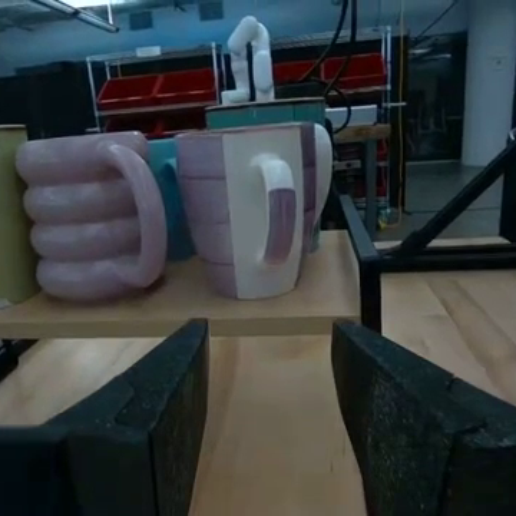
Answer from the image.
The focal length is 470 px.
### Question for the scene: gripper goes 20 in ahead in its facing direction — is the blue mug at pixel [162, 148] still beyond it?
No.

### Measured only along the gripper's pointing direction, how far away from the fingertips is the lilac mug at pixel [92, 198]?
7.0 in.

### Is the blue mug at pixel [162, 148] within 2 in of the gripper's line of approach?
No.

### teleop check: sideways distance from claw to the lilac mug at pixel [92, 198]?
Left 3.8 in.

